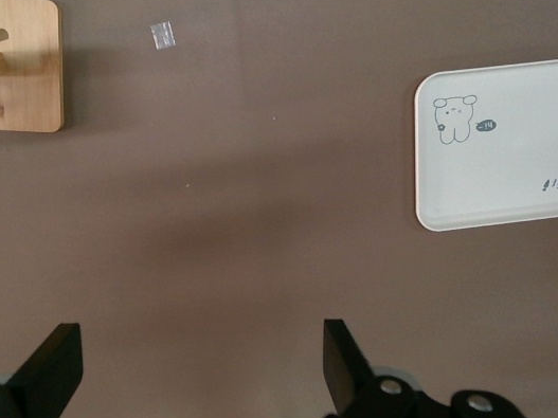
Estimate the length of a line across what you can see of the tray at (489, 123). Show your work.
Physical span ≈ 21.9 cm
Edge pixels: (490, 68), (490, 224)
Apparent span = 224 − 68 = 156 px
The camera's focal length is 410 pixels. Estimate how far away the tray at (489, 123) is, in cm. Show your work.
Distance = focal length × physical span / apparent span = 410 × 21.9 / 156 = 57.6 cm
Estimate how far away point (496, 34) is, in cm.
53.0
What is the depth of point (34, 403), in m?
0.12
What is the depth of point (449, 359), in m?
0.63
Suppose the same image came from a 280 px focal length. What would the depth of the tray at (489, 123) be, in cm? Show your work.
Distance = focal length × physical span / apparent span = 280 × 21.9 / 156 = 39.3 cm
